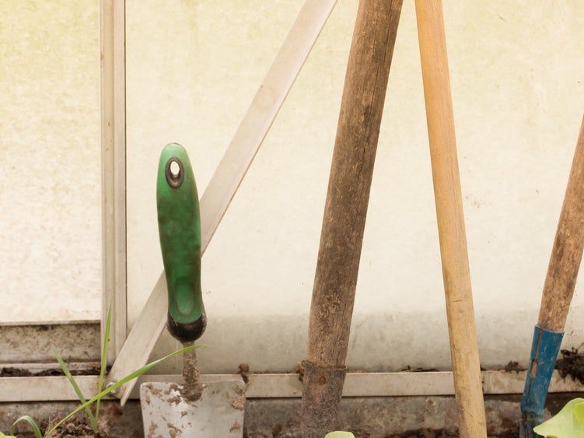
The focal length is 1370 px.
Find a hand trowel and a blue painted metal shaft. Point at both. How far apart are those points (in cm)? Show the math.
Hand trowel: at (187, 327), depth ≈ 94.2 cm
Blue painted metal shaft: at (540, 373), depth ≈ 96.1 cm
Offset in the image plane ≈ 24.8 cm
Depth offset = 96.1 - 94.2 = 1.9 cm
Total distance = sqrt(offset in the image plane^2 + depth offset^2) = sqrt(24.8^2 + 1.9^2) = 24.9 cm
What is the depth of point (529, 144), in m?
1.06
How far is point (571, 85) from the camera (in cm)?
105.9
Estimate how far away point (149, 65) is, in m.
1.01
